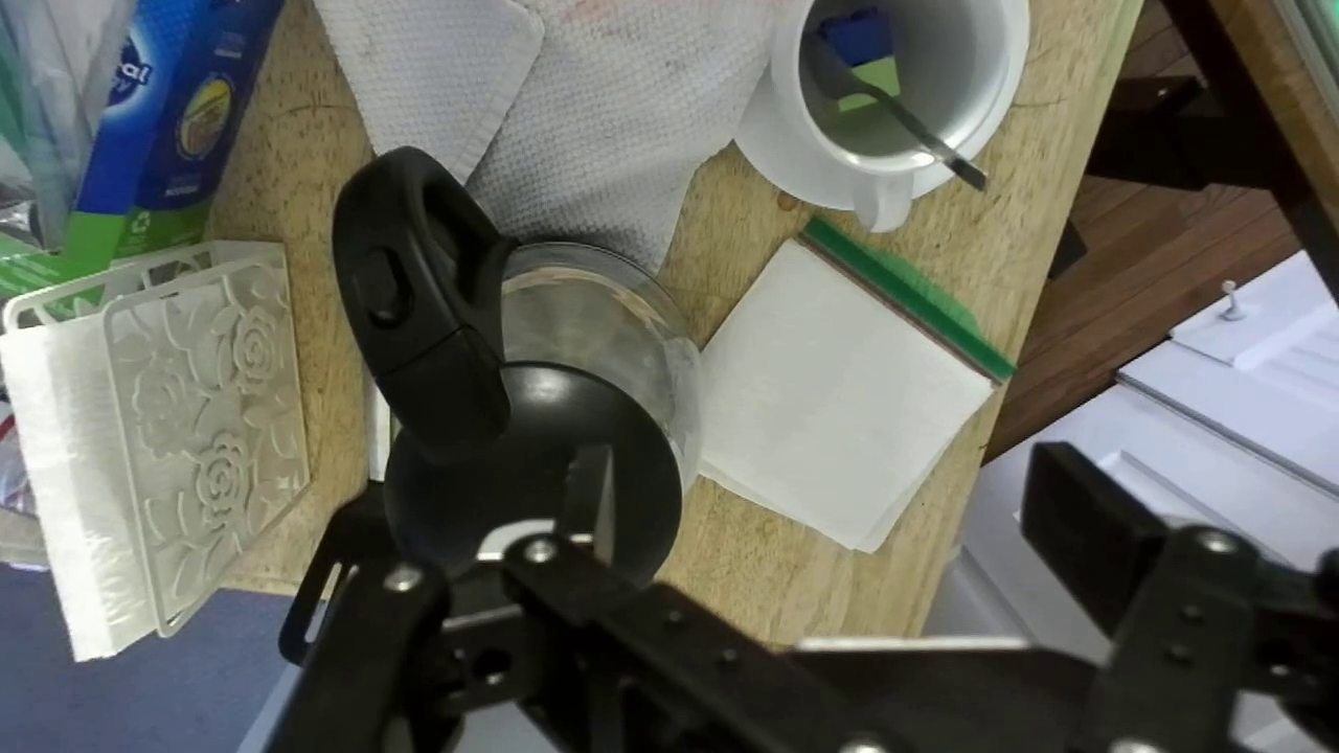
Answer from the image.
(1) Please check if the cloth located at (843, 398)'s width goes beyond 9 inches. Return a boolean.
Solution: false
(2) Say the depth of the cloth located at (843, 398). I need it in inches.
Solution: 19
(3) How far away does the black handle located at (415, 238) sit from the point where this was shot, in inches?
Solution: 11
